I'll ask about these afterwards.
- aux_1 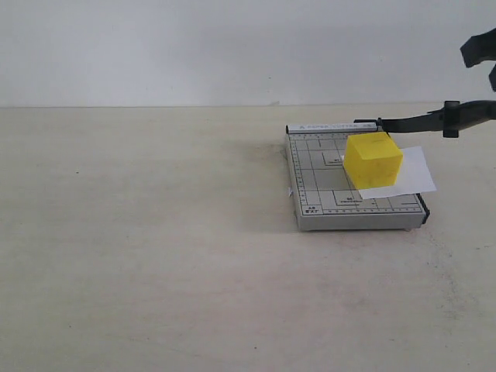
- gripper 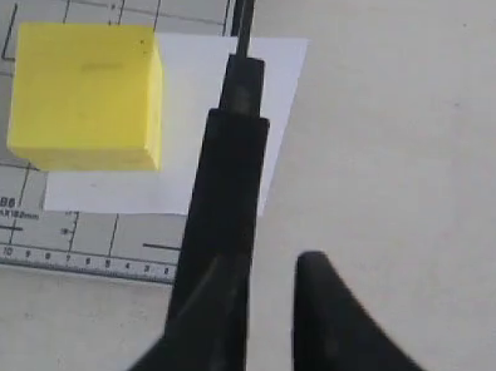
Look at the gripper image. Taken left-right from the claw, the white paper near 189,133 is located 4 cm to the left.
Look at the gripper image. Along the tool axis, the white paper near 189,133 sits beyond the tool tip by 22 cm.
